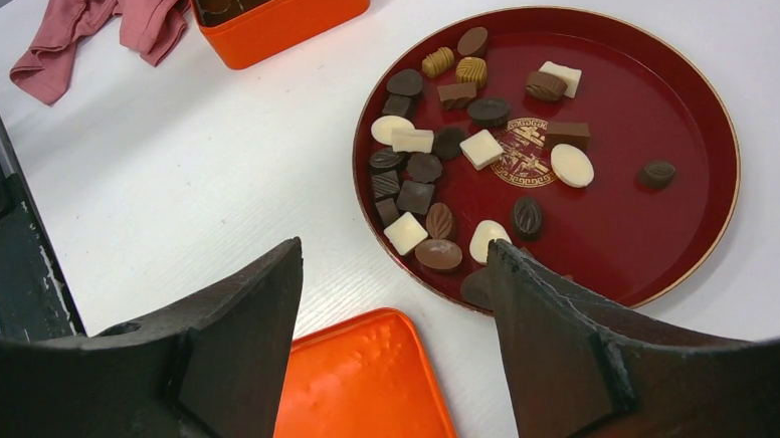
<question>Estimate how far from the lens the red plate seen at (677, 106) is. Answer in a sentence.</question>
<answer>The distance from the camera to the red plate is 14.5in.</answer>
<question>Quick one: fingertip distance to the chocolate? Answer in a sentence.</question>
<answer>The distance separating the chocolate from the fingertips is 9.3in.</answer>
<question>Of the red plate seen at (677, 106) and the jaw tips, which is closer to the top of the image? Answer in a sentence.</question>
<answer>The red plate seen at (677, 106) is closer to the top edge than the jaw tips.</answer>
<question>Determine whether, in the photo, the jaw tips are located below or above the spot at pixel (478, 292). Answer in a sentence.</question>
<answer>In the photo, the jaw tips are above the spot at pixel (478, 292).</answer>
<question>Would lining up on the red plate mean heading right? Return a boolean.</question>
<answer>true</answer>
